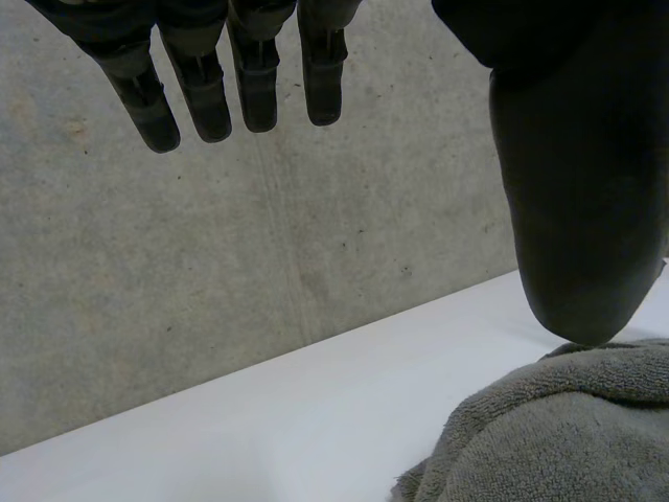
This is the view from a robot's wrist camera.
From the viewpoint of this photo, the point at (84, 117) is 553 millimetres away.
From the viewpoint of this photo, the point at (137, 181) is 586 millimetres away.
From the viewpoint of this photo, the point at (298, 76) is 657 millimetres away.
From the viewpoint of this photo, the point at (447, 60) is 759 millimetres away.
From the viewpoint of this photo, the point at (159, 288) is 612 millimetres away.
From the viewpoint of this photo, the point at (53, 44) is 531 millimetres away.
